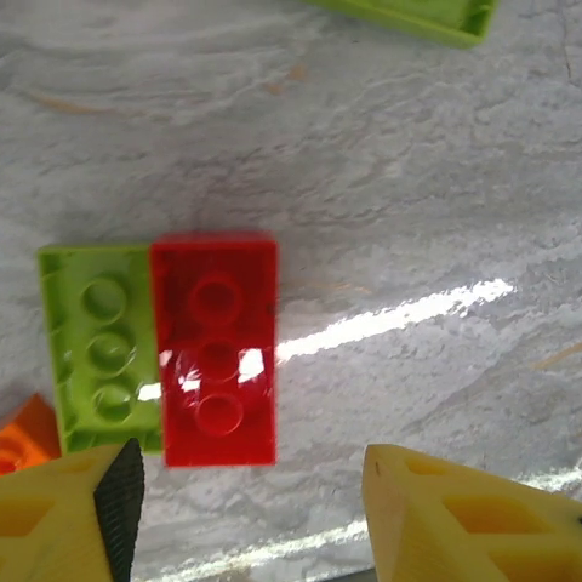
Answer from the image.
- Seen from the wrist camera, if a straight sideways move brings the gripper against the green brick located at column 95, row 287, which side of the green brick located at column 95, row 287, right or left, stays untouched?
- Left.
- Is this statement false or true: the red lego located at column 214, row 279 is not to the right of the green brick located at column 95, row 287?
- False.
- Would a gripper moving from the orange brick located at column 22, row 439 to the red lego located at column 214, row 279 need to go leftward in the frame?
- No.
